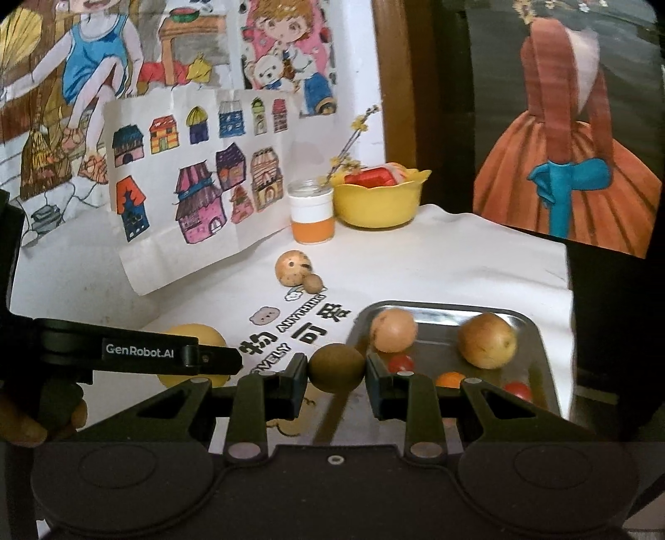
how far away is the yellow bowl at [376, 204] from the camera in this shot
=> Roughly 21.5 inches
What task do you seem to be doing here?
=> I seem to be moving a round brown fruit with my gripper, perhaps to or from the metal tray.
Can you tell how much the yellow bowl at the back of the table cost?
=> No, I can't tell the bowl's price from this photo.
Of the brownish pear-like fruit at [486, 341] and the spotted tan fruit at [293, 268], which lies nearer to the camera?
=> The brownish pear-like fruit
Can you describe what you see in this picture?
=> A black gripper holds a round brown fruit over a white-covered table with a metal tray of fruit, a yellow bowl and an orange-and-white jar, with colourful drawings and a painting of an orange dress behind.
